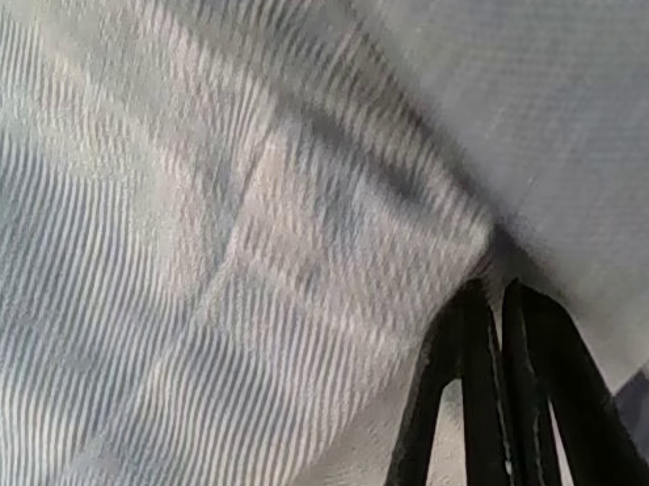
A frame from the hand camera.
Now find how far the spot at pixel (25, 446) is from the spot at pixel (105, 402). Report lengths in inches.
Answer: 0.6 in
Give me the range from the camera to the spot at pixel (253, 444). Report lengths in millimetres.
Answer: 132 mm
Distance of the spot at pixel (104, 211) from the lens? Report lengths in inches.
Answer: 5.3 in
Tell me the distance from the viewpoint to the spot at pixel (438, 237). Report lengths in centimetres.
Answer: 11.9 cm
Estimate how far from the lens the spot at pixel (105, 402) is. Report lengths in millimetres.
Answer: 136 mm
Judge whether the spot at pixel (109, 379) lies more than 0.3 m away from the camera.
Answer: No
